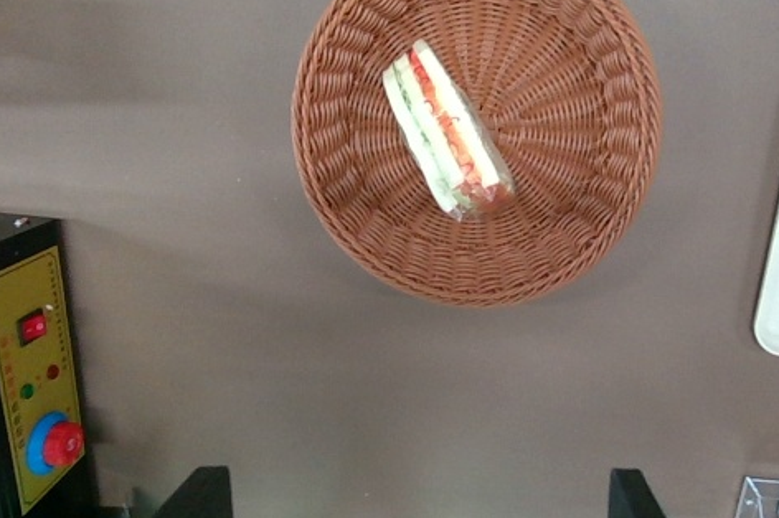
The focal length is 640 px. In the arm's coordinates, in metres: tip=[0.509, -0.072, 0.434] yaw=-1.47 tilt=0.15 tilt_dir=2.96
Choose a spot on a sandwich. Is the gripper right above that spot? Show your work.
Sandwich: pixel (444, 131)
Going straight down, the gripper lands at: (471, 214)
Gap right in the picture ≈ -0.021 m
Gap up in the picture ≈ 0.055 m
Picture right, in the arm's axes = (cos(yaw), sin(yaw)) = (cos(-1.47), sin(-1.47)) = (0.101, -0.995)
Picture up, in the arm's axes = (-sin(yaw), cos(yaw)) = (0.995, 0.101)
Move = gap right × picture right + gap up × picture up = -0.021 × (0.101, -0.995) + 0.055 × (0.995, 0.101) = (0.053, 0.026) m
New position = tip + move = (0.509, -0.072) + (0.053, 0.026) = (0.562, -0.046) m
Length of the move = √(0.053² + 0.026²) = 0.059 m
Lined up (within 0.02 m)? 0.059 ≥ 0.02, so no
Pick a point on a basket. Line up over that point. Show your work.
Basket: pixel (603, 198)
Going straight down, the gripper lands at: (471, 214)
Gap right in the picture ≈ 0.108 m
Gap up in the picture ≈ -0.007 m (as if seen from straight overhead; perspective puts the point's pixel above the landing spot)
Picture right, in the arm's axes = (cos(yaw), sin(yaw)) = (cos(-1.47), sin(-1.47)) = (0.101, -0.995)
Picture up, in the arm's axes = (-sin(yaw), cos(yaw)) = (0.995, 0.101)
Move = gap right × picture right + gap up × picture up = 0.108 × (0.101, -0.995) + (-0.007) × (0.995, 0.101) = (0.004, -0.108) m
New position = tip + move = (0.509, -0.072) + (0.004, -0.108) = (0.513, -0.180) m
Length of the move = √(0.004² + (-0.108)²) = 0.108 m
Lined up before the move (within 0.02 m)? 0.108 ≥ 0.02, so no
